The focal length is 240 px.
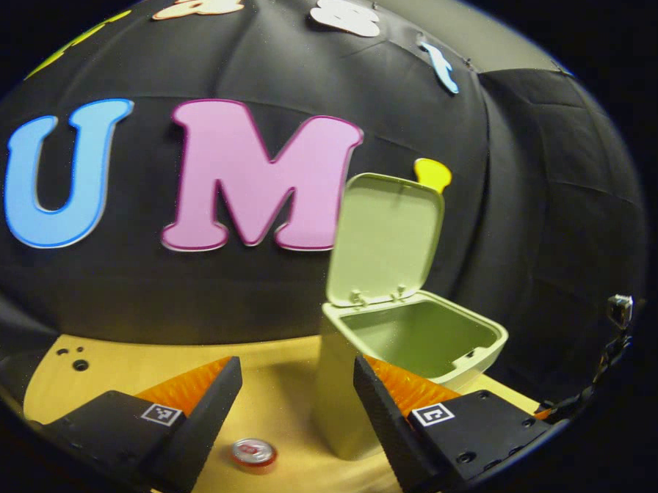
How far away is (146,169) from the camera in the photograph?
0.284 m

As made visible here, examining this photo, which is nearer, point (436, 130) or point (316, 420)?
point (316, 420)

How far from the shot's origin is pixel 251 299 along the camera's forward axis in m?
0.467

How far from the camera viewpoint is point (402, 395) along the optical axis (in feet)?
0.304

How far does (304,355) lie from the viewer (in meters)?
0.559

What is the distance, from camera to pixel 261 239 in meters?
0.420

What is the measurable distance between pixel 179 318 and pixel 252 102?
1.675 ft

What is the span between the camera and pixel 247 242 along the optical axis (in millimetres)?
409

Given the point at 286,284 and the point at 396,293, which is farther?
the point at 286,284

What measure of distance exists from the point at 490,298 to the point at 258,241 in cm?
77.5

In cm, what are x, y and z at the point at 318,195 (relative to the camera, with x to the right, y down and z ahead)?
(-1.8, -11.0, 43.7)

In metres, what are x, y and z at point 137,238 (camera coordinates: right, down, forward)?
(-0.334, -0.020, 0.314)

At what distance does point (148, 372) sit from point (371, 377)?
55.5 cm

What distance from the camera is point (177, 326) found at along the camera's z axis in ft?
1.359

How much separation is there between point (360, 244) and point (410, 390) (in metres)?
0.216

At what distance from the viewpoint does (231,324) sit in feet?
1.556

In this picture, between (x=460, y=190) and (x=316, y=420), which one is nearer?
(x=316, y=420)
